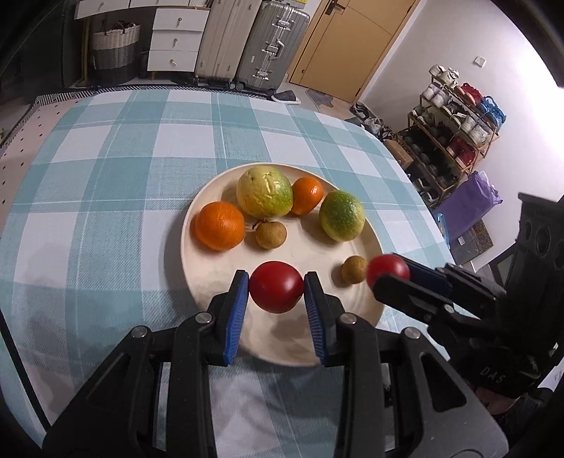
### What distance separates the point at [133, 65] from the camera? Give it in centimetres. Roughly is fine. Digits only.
108

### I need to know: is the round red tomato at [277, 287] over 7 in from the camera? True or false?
false

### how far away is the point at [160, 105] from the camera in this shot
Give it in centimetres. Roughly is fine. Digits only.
30

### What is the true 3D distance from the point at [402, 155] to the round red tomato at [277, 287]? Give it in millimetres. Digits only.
1834

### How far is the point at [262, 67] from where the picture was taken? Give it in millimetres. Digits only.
1419

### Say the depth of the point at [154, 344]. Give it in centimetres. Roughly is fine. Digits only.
6

